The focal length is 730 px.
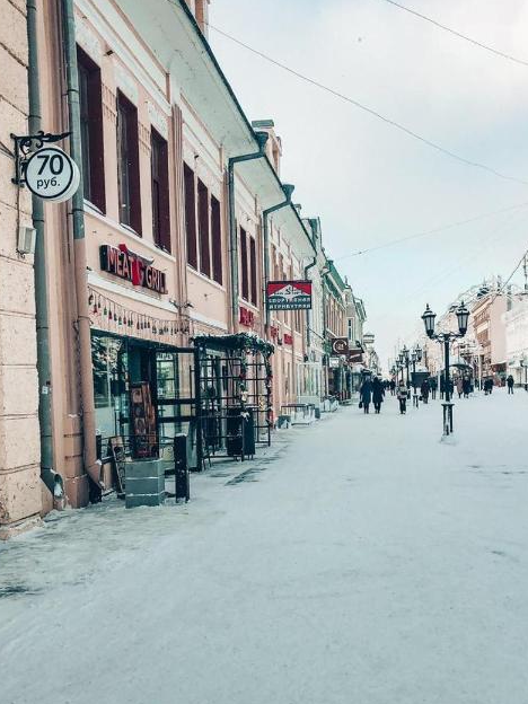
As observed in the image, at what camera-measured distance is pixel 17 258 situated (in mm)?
7551

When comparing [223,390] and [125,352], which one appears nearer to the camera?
[125,352]

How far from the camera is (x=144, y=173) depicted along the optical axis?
40.9 feet

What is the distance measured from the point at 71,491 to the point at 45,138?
390 cm

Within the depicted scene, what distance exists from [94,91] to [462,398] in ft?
155

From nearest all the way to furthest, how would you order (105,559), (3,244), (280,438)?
(105,559) → (3,244) → (280,438)

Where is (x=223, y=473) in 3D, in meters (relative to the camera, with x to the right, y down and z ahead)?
(-0.68, 2.07, 12.45)

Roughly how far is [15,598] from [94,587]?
55cm

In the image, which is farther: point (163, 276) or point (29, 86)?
point (163, 276)

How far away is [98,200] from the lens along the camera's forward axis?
10.6 m

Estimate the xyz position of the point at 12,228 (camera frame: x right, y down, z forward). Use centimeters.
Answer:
(-252, -123, 751)

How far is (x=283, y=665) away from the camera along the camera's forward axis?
12.1ft

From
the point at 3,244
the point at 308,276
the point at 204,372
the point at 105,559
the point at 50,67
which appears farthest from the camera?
the point at 308,276

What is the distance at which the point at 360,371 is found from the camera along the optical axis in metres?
75.3

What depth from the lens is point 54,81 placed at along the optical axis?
29.1 ft

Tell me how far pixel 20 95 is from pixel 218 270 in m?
10.8

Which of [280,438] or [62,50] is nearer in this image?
[62,50]

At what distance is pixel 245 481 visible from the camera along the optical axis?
11.2 m

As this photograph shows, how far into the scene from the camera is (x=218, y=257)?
729 inches

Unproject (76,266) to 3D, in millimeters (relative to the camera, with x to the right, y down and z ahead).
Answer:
(-2274, -1025, 9027)

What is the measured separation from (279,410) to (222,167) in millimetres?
10893

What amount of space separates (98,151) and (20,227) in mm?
3450

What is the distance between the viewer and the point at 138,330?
37.6 ft
